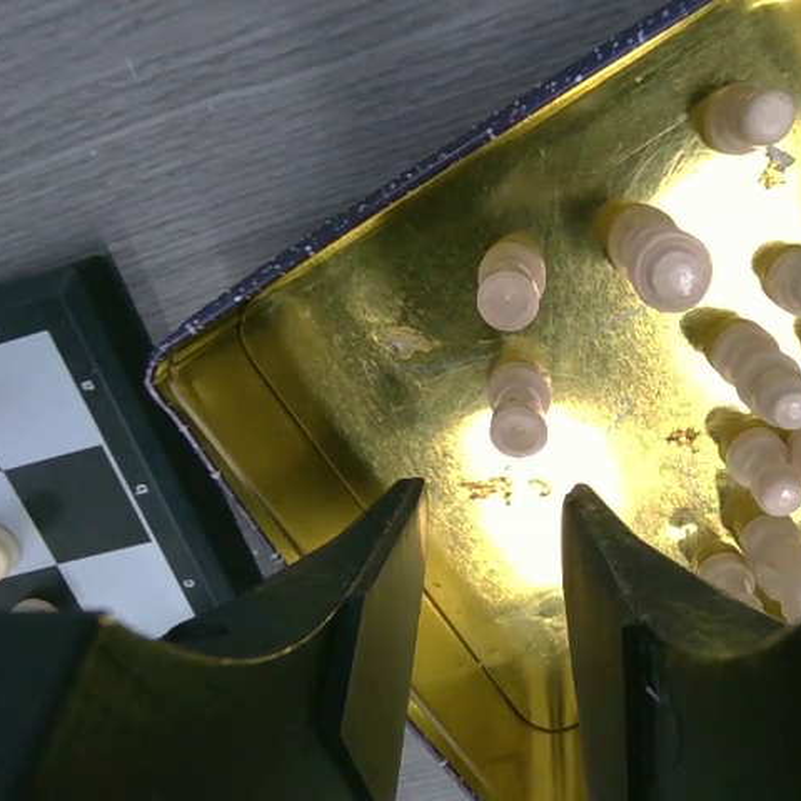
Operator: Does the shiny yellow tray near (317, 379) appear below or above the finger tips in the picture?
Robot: above
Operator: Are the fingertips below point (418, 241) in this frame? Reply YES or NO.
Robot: YES
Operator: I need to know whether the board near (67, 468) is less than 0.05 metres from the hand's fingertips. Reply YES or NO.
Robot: NO
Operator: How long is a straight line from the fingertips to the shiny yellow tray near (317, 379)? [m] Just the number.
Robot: 0.073
